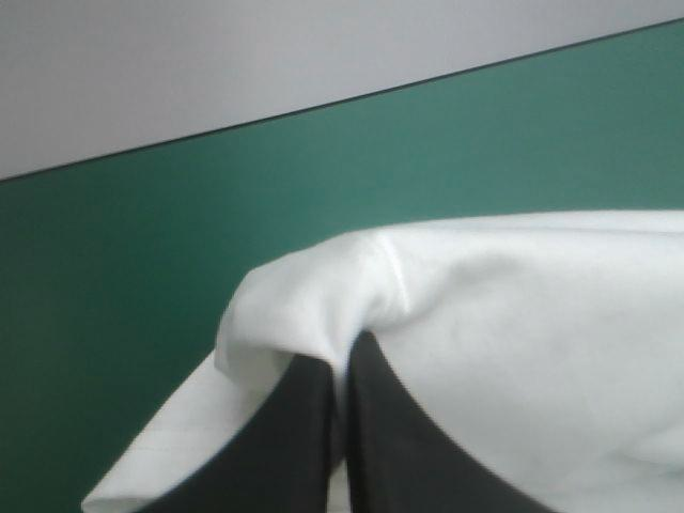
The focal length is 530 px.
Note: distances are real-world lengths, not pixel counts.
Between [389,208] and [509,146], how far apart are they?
0.218 feet

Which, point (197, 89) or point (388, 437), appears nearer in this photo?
point (388, 437)

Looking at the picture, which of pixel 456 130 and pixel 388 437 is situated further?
pixel 456 130

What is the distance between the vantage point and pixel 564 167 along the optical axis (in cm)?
24.3

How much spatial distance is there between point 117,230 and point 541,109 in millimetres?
206

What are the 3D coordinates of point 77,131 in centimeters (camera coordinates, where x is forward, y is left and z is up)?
(26.0, 12.7, 4.8)

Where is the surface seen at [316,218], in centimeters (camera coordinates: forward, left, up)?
(23.4, 0.9, 0.5)

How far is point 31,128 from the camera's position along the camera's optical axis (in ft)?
0.856

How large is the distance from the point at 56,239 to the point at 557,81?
0.813ft

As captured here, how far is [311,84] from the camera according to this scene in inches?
10.71

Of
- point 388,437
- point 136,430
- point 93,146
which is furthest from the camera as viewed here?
point 93,146

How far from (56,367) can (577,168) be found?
0.771ft

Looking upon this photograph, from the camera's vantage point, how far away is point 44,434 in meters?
0.193

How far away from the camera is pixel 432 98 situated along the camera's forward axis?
0.265m

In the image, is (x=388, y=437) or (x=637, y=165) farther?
(x=637, y=165)

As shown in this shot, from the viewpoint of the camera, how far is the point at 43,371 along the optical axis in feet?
0.669

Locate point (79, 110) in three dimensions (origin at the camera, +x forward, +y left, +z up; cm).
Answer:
(26.6, 12.9, 6.0)

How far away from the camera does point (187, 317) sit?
21.3 centimetres

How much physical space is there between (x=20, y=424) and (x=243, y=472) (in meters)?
0.170

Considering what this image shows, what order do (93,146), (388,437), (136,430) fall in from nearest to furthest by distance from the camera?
(388,437) → (136,430) → (93,146)

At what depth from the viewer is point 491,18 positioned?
0.291 m

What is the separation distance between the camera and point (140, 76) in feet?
0.904

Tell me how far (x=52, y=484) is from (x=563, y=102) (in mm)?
269
